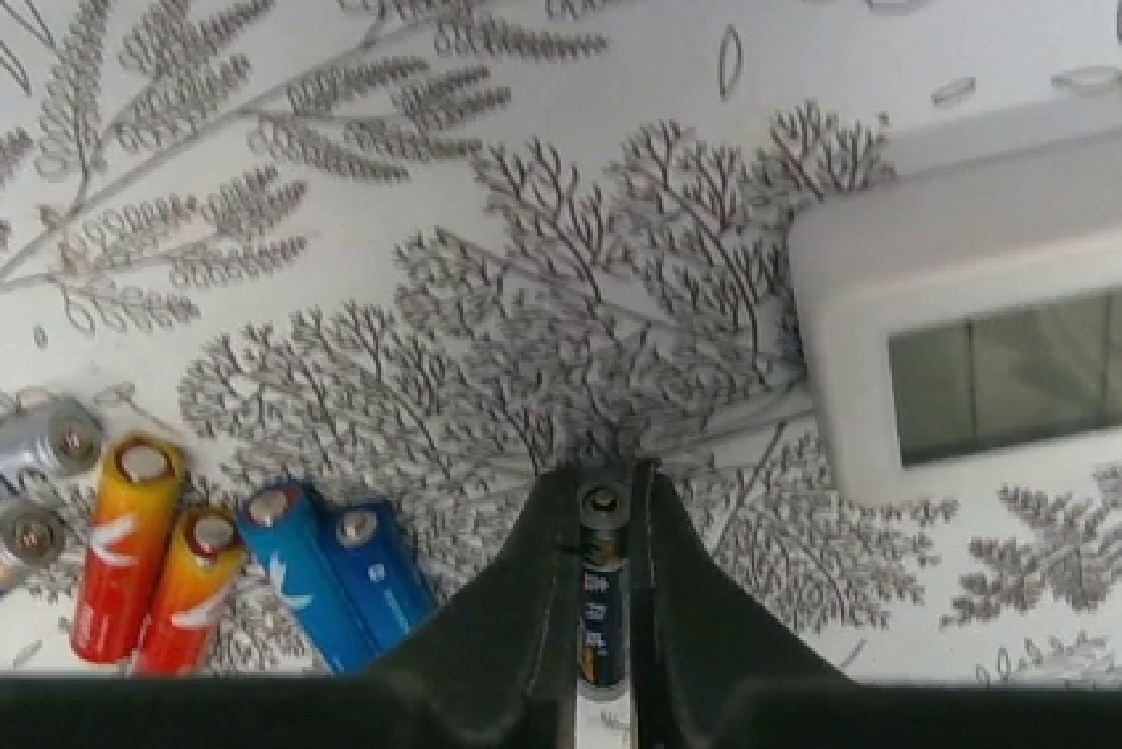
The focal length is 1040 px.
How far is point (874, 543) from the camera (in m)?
0.162
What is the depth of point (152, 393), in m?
0.139
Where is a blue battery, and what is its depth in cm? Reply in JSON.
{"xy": [387, 588], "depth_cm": 15.1}
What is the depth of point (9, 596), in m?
0.165
